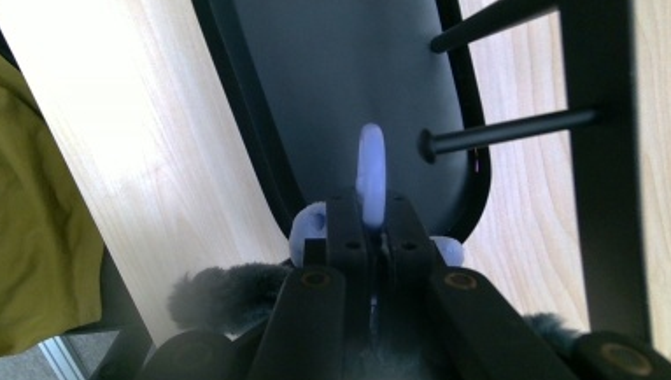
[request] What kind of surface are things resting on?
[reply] A light wood-grain tabletop.
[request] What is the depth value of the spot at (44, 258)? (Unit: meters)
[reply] 0.367 m
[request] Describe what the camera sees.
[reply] A black gripper reaches in from the bottom of the view, with a pale lavender, rounded object between its fingers and some dark fuzzy material beside them. Beyond it are a dark tray and a black frame with two pegs, on a light wood-grain table. Mustard-coloured cloth is visible at the left edge.
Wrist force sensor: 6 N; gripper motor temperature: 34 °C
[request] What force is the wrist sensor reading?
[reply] The wrist force sensor reads 6 N.
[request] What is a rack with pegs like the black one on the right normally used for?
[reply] It is normally used for hanging or holding things such as mugs.
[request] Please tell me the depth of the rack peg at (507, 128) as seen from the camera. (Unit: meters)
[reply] 0.095 m
